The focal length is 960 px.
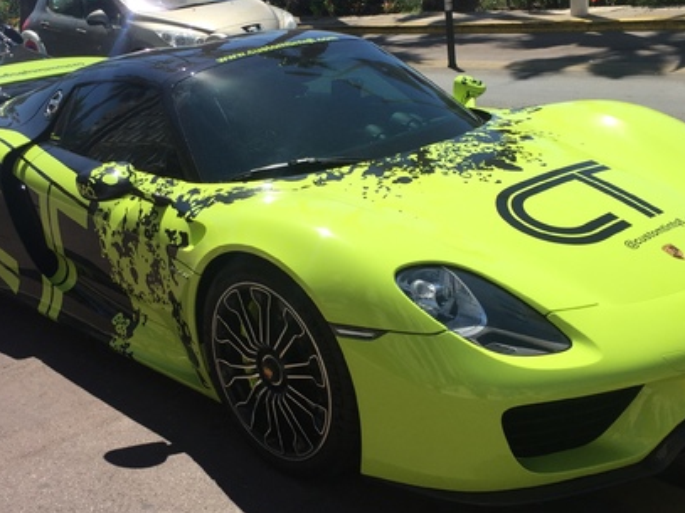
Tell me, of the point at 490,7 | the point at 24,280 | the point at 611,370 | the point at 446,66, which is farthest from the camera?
the point at 490,7

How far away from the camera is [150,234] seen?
3.40m

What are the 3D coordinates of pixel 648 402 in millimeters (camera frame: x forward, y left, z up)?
(2573, -813, -388)

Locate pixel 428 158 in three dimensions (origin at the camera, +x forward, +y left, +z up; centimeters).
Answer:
(345, -31, 35)

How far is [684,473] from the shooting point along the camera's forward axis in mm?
2983

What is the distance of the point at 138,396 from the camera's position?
3851mm

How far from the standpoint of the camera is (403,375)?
2.61 m

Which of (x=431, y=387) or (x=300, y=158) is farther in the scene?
(x=300, y=158)

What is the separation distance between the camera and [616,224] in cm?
301

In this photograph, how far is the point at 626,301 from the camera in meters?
2.68

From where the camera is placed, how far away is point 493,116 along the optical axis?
4.18m

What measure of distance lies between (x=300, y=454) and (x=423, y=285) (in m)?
0.75

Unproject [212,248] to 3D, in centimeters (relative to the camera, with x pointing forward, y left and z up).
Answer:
(311, 42, 3)

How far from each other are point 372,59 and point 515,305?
6.22ft

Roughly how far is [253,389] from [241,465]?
11.9 inches

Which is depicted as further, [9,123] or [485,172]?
[9,123]

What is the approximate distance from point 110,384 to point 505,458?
1998mm

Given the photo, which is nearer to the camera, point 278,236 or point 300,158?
point 278,236

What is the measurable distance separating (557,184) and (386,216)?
0.68m

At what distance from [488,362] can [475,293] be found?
22 centimetres

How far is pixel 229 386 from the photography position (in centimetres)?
325

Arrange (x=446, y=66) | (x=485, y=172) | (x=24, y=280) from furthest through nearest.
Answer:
1. (x=446, y=66)
2. (x=24, y=280)
3. (x=485, y=172)

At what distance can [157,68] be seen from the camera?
394cm
